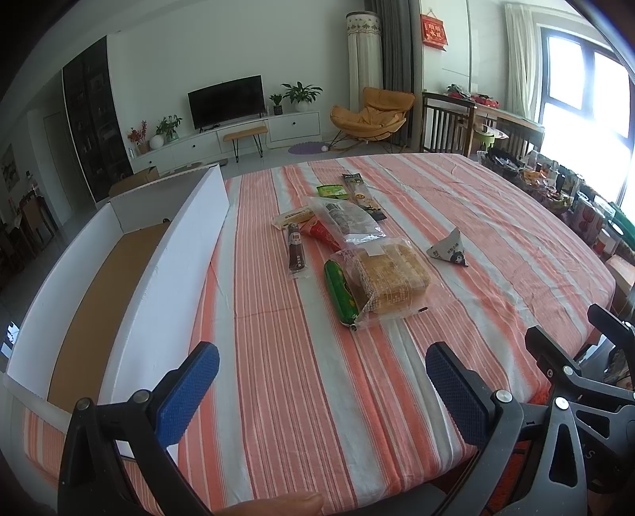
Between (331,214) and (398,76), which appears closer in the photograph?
(331,214)

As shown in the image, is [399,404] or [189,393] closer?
[189,393]

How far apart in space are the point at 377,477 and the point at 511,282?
324 mm

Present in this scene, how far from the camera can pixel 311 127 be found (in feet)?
8.374

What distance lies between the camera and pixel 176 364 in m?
0.214

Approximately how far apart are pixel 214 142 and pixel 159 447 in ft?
9.912

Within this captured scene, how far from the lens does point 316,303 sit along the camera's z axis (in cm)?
29.5

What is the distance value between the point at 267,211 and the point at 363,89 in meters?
2.646

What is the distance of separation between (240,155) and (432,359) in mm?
2977

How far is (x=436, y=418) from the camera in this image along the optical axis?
0.592 feet

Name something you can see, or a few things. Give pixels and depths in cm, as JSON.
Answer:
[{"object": "table", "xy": [301, 397], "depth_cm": 21.1}, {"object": "white cardboard box", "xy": [167, 278], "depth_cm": 22.6}]

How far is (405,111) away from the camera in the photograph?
1988mm

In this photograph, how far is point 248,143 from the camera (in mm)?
2462

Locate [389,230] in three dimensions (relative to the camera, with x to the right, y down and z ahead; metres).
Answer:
(0.116, -0.071, 0.399)

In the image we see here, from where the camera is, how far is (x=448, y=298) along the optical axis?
284 millimetres

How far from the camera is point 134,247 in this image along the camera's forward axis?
40.7 centimetres

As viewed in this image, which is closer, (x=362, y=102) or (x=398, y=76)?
(x=398, y=76)

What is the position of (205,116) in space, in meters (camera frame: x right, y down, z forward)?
(-1.359, -1.838, 2.218)
